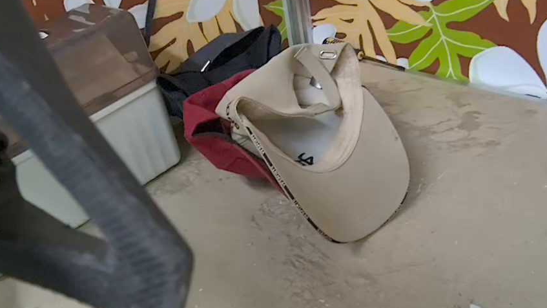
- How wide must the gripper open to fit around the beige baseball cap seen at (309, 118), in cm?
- 21.8cm.
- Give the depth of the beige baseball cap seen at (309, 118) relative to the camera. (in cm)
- 50.6cm.
